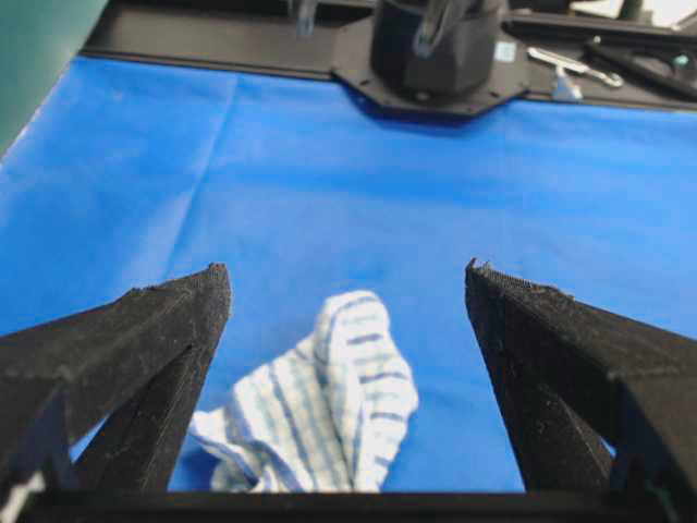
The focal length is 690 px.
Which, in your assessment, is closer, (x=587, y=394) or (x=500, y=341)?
(x=587, y=394)

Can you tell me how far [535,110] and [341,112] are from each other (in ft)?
0.652

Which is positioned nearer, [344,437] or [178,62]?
[344,437]

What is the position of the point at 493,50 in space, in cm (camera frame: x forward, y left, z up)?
(71.4, -16.3, 21.3)

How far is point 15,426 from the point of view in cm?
8.9

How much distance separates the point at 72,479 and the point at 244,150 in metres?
0.568

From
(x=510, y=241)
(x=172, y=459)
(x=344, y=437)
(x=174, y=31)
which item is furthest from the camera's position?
(x=174, y=31)

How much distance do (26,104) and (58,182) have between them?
0.117m

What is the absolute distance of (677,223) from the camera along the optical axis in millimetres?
591

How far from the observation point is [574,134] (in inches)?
26.76

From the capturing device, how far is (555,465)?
0.124 m

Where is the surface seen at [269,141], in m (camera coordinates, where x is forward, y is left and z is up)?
(0.655, 0.063, 0.109)

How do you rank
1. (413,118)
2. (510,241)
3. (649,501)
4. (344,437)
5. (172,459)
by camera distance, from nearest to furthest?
(649,501)
(172,459)
(344,437)
(510,241)
(413,118)

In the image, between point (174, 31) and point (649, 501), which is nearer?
point (649, 501)

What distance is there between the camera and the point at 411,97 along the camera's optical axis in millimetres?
692

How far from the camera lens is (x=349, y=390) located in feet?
1.335

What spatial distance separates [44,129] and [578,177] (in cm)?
50.4

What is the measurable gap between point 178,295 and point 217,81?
63.2 centimetres

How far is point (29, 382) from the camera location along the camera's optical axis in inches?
3.62

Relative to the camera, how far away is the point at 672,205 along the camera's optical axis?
60.8 cm

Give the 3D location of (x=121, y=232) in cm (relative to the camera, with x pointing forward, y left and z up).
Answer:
(55.9, 17.3, 1.9)

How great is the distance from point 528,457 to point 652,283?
0.464 meters

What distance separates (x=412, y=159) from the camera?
64.1 centimetres
